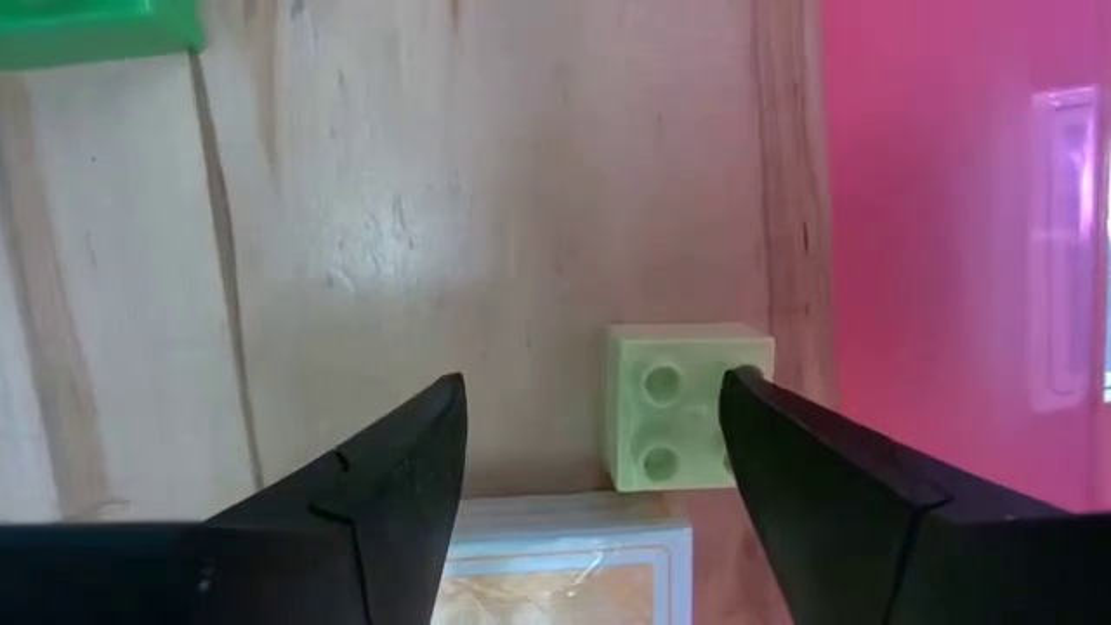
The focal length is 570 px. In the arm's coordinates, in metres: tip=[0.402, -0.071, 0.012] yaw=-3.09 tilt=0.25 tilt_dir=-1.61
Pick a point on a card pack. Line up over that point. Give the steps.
Card pack: at (556, 582)
Going straight down, the gripper lands at: (605, 401)
Error right in the image ≈ -0.010 m
Error up in the image ≈ -0.037 m
Image right, in the arm's axes = (cos(yaw), sin(yaw)) = (cos(-3.09), sin(-3.09)) = (-0.999, -0.052)
Image up, in the arm's axes = (-sin(yaw), cos(yaw)) = (0.052, -0.999)
Move = error right × image right + error up × image up = -0.010 × (-0.999, -0.052) + (-0.037) × (0.052, -0.999) = (0.008, 0.037) m
Goal = tip + move = (0.402, -0.071) + (0.008, 0.037) = (0.410, -0.034) m
Distance to move = √(0.008² + 0.037²) = 0.038 m
Lined up already (within 0.02 m)? 0.038 ≥ 0.02, so no
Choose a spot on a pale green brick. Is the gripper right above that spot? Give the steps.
Pale green brick: at (690, 426)
Going straight down, the gripper lands at: (605, 401)
Error right in the image ≈ 0.017 m
Error up in the image ≈ -0.004 m
Image right, in the arm's axes = (cos(yaw), sin(yaw)) = (cos(-3.09), sin(-3.09)) = (-0.999, -0.052)
Image up, in the arm's axes = (-sin(yaw), cos(yaw)) = (0.052, -0.999)
Move = error right × image right + error up × image up = 0.017 × (-0.999, -0.052) + (-0.004) × (0.052, -0.999) = (-0.017, 0.003) m
Goal = tip + move = (0.402, -0.071) + (-0.017, 0.003) = (0.385, -0.068) m
Distance to move = √((-0.017)² + 0.003²) = 0.017 m
Lined up (within 0.02 m)? 0.017 < 0.02, so yes
